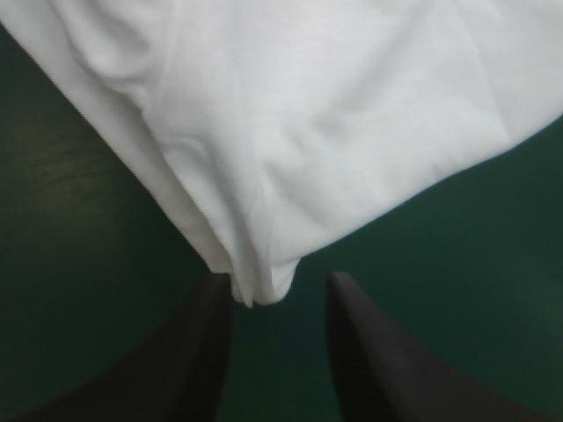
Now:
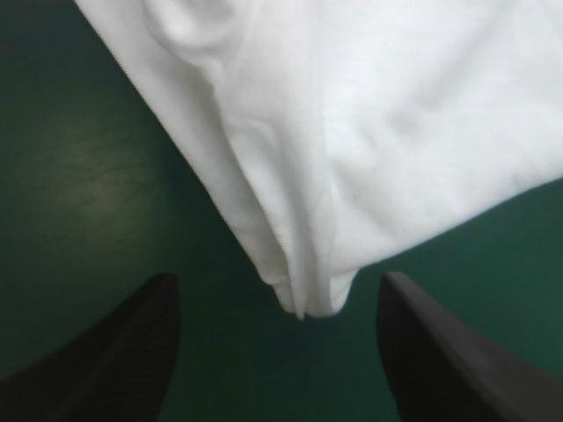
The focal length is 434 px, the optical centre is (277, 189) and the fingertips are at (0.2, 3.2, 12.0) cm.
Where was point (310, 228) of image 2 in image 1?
[247, 228]
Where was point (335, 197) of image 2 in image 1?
[271, 197]
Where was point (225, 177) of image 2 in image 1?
[168, 182]
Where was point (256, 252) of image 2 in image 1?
[204, 249]
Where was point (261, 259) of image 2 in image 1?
[209, 255]
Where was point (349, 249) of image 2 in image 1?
[288, 241]
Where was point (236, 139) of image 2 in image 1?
[169, 154]
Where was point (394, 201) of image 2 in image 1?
[325, 197]
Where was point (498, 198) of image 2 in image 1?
[419, 186]
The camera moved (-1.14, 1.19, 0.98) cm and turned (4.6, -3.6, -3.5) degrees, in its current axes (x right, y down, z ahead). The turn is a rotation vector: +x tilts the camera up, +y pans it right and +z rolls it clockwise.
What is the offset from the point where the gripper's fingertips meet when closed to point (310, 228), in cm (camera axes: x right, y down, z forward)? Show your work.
Same point in image 1: (247, 228)
Lens distortion: small
Without the rotation = (247, 228) rotated by (-4.6, 3.6, 3.5) degrees = (271, 262)
Disparity in x = 271 - 310 = -39 px
Pixels from centre = 271 - 277 = -6 px
Depth = (focal length × move right - pixels from centre × move ahead) / disparity = (434 × (-1.14) - (-6) × 0.98) / (-39) = (-494.76 - (-5.88)) / (-39) = -488.88 / (-39) = 12.5 cm
Right of the camera = (x - centre x) × depth / focal length = (310 - 277) × 12.5 / 434 = 1.0 cm
Down from the camera = (y - centre y) × depth / focal length = (228 - 189) × 12.5 / 434 = 1.1 cm
Offset = (right, down, depth) - fingertips = (1.0, 1.1, 12.5) - (0.2, 3.2, 12.0) = (0.8, -2.1, 0.5) cm
Between the fingers? maybe
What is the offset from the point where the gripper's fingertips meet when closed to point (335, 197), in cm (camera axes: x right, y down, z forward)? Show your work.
Same point in image 1: (271, 197)
Lens distortion: small
Without the rotation = (271, 197) rotated by (-4.6, 3.6, 3.5) degrees = (297, 232)
Disparity in x = 297 - 335 = -38 px
Pixels from centre = 297 - 277 = 20 px
Depth = (focal length × move right - pixels from centre × move ahead) / disparity = (434 × (-1.14) - 20 × 0.98) / (-38) = (-494.76 - 19.6) / (-38) = -514.36 / (-38) = 13.5 cm
Right of the camera = (x - centre x) × depth / focal length = (335 - 277) × 13.5 / 434 = 1.8 cm
Down from the camera = (y - centre y) × depth / focal length = (197 - 189) × 13.5 / 434 = 0.2 cm
Offset = (right, down, depth) - fingertips = (1.8, 0.2, 13.5) - (0.2, 3.2, 12.0) = (1.6, -3.0, 1.5) cm
Between the fingers? no
